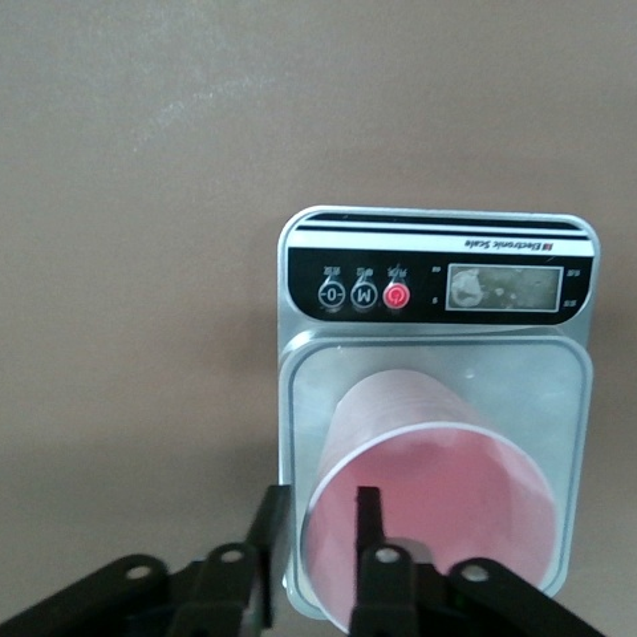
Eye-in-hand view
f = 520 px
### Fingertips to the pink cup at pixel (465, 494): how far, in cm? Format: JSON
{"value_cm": 7.6}

